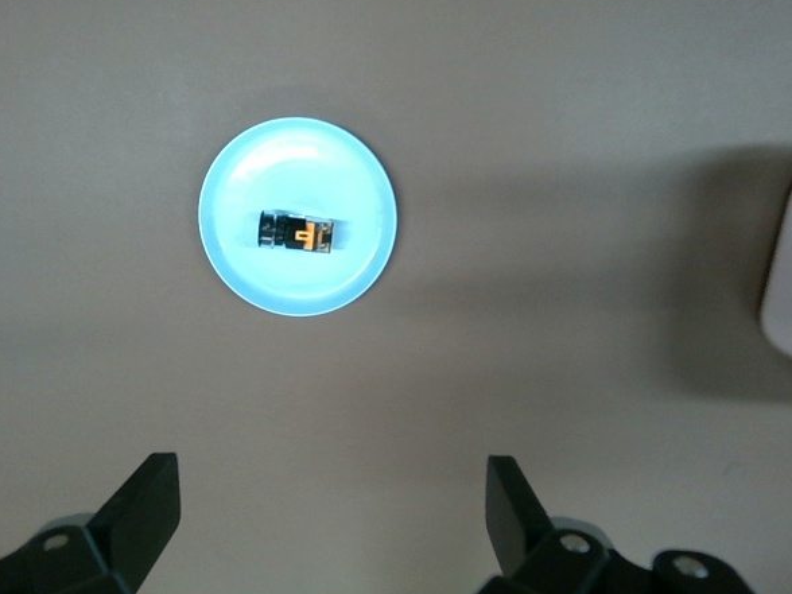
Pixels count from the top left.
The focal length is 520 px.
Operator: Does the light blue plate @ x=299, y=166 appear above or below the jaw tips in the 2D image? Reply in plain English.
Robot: The light blue plate @ x=299, y=166 appears above the jaw tips in the 2D image.
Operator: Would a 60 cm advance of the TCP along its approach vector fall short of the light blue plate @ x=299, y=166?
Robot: No.
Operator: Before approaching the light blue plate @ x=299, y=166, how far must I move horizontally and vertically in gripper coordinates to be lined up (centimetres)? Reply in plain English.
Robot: To line the gripper up with the light blue plate @ x=299, y=166 in its own frame, it should move 5 cm left and 15 cm up.
